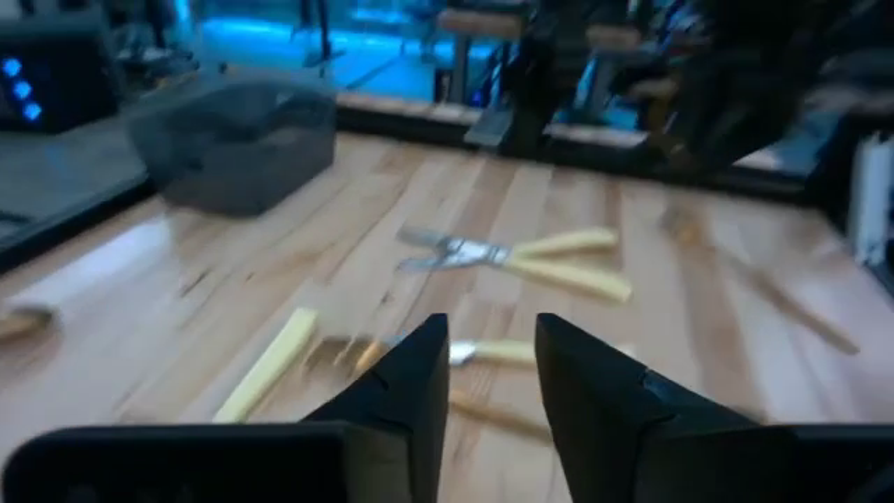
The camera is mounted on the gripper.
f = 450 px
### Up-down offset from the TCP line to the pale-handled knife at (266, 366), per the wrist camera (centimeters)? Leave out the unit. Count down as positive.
+11.8

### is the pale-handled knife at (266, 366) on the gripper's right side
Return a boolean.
False

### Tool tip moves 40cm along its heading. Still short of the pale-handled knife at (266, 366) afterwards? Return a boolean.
False

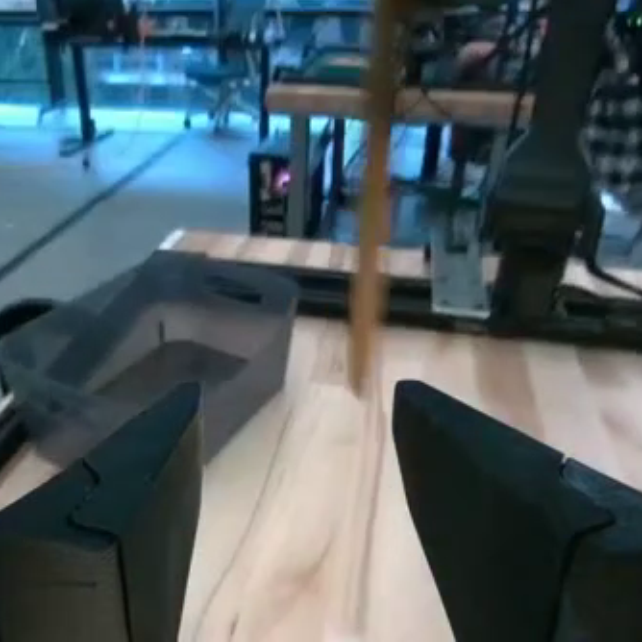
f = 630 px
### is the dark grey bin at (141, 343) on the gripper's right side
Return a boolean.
False

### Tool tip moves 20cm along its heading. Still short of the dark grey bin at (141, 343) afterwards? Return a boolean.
True

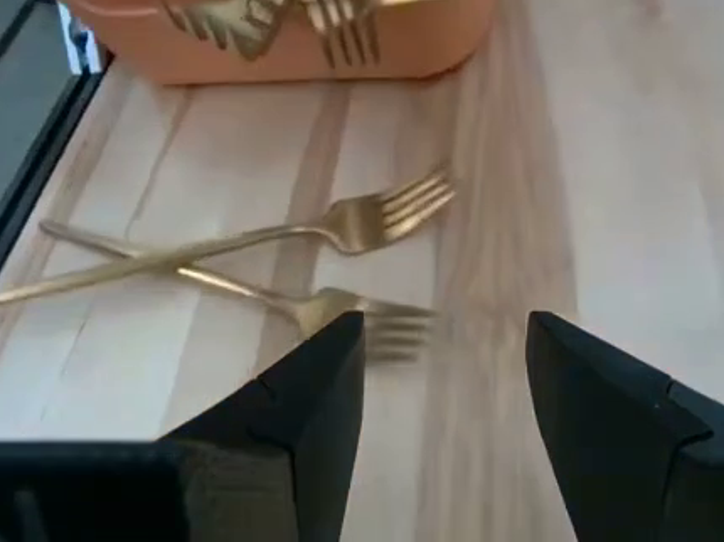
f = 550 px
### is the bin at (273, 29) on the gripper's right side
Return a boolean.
False

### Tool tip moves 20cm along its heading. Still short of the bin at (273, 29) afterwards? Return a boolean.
False

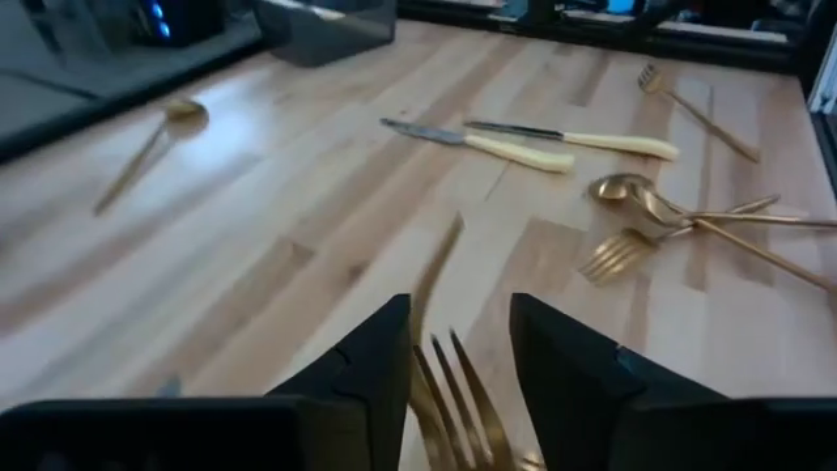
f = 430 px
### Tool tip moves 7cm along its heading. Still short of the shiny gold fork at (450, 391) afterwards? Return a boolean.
True

